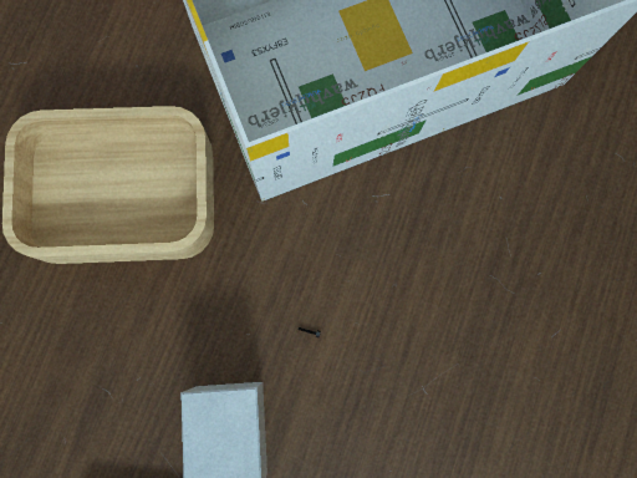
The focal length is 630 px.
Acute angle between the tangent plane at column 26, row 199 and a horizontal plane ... 89°
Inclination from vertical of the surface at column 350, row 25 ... 90°
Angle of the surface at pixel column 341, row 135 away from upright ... 0°
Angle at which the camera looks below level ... 80°
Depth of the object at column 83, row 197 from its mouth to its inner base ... 1.3 inches
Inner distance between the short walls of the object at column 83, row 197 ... 5.0 inches
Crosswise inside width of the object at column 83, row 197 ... 3.6 inches
